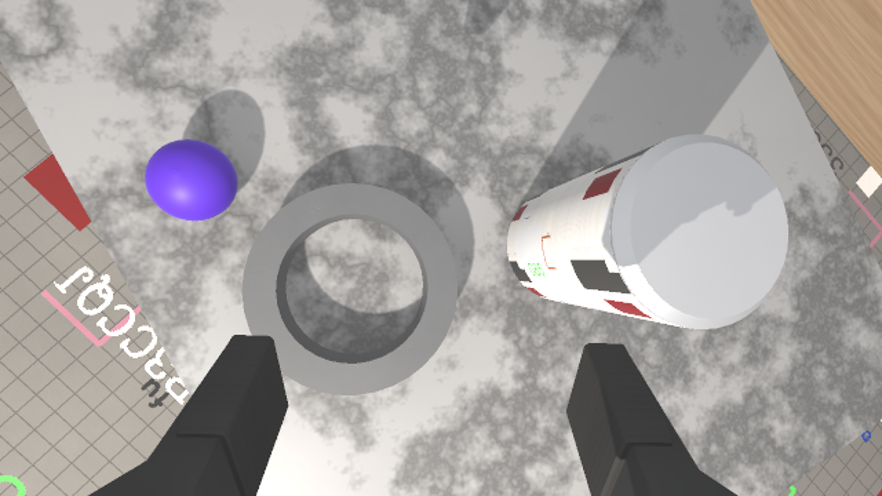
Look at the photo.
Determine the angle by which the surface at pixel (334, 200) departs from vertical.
90 deg

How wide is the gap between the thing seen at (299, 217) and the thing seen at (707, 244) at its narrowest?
1.4 inches

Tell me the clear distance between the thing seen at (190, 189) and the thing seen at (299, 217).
0.9 inches

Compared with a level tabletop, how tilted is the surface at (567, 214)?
90 deg

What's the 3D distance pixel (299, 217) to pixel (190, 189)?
1.9 inches

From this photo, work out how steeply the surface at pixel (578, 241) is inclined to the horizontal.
90 deg

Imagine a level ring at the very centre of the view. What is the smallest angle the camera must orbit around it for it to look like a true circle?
9 deg

